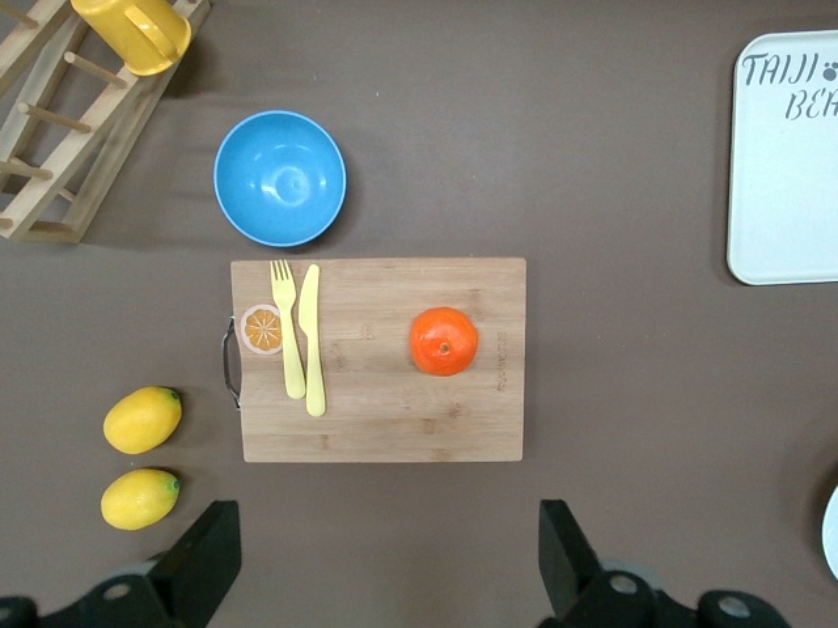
[request] gripper axis vs the orange at (443, 334): inside 0.01 m? Yes or no?
[reply] No
[request] Tell me how much farther the gripper must advance to line up with the orange at (443, 334). Answer in m.
[reply] 0.353
